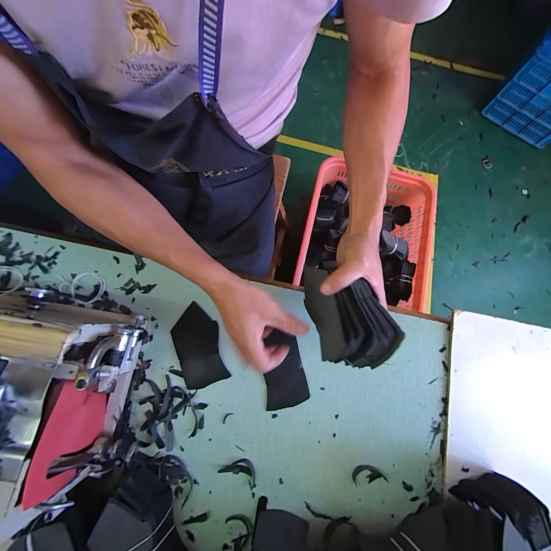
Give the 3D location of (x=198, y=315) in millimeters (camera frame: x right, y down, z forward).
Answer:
(-134, 71, 435)

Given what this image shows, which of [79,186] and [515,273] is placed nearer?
[79,186]

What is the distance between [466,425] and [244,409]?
363 mm

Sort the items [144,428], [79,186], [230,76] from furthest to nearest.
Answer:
[144,428] → [79,186] → [230,76]

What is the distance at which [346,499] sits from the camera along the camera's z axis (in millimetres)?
387

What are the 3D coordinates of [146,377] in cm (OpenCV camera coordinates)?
(-21.6, 17.2, 41.7)

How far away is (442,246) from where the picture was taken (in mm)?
1366

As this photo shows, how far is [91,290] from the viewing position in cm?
44.8

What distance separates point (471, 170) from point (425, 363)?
164.0 cm

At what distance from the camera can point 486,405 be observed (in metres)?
0.41

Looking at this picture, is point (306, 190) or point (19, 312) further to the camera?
point (306, 190)

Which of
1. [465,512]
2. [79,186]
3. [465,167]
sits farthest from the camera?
[465,167]

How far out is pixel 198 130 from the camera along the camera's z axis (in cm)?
24.5

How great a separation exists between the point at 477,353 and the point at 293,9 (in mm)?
525

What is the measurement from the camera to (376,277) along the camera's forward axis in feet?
1.09

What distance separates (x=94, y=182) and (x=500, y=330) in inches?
25.42

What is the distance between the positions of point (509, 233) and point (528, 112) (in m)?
0.74

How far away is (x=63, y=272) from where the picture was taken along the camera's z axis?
1.492 feet

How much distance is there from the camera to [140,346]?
42.5cm

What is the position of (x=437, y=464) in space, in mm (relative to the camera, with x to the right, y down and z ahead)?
(259, 302, 396)

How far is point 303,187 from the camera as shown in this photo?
54.48 inches

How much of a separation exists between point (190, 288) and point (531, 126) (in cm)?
217.2
